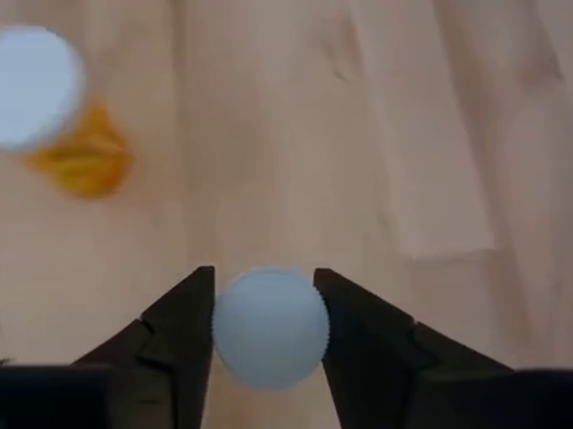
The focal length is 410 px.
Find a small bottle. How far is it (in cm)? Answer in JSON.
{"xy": [23, 108], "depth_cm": 13.2}
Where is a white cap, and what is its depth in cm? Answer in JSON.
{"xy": [15, 83], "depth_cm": 13.5}
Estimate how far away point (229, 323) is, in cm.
8.9
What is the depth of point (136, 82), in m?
0.210
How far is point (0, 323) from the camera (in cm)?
17.9
